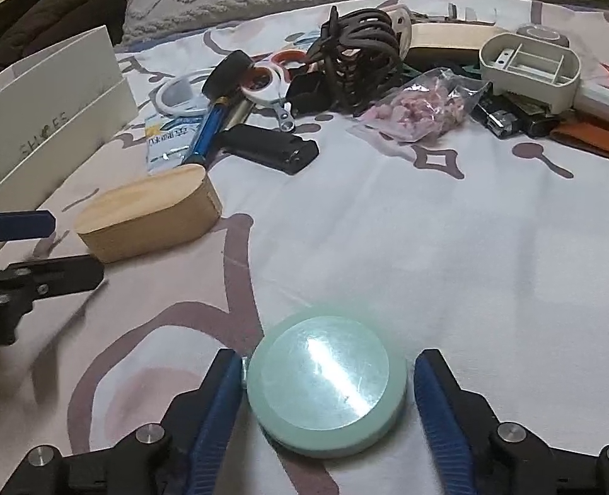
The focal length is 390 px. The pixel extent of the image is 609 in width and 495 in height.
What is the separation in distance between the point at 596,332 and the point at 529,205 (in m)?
0.068

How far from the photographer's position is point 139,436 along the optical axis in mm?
74

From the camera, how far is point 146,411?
0.123m

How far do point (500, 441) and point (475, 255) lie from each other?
0.083m

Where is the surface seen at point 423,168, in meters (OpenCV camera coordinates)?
(0.058, -0.040, 0.183)

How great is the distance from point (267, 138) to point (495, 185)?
5.26 inches

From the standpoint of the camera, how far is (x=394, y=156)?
19.5cm

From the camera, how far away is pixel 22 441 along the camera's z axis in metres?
0.119

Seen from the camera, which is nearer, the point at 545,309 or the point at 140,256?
the point at 545,309

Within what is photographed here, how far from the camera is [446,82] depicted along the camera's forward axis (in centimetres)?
19.8

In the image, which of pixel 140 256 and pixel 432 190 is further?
pixel 140 256

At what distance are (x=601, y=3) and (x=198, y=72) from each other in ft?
1.990

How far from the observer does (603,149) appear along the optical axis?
15.8 cm

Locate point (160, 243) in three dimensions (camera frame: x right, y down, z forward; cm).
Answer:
(-7.2, -0.2, 18.5)

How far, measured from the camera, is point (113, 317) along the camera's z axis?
163 mm

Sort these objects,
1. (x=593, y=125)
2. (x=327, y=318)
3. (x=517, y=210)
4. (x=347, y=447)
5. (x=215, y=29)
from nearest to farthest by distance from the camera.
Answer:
(x=347, y=447) → (x=327, y=318) → (x=517, y=210) → (x=593, y=125) → (x=215, y=29)

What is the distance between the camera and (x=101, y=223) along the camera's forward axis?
181 millimetres

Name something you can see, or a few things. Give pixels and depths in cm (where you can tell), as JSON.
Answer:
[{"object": "bed", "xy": [516, 267], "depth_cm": 12.8}, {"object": "round mint-green mirror", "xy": [325, 388]}]
